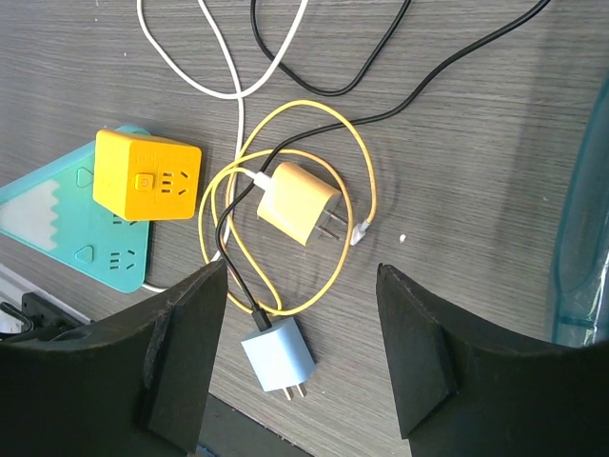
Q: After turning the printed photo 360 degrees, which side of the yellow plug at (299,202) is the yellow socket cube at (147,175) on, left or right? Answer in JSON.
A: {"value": "left"}
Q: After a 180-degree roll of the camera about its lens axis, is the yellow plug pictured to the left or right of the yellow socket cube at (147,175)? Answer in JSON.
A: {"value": "left"}
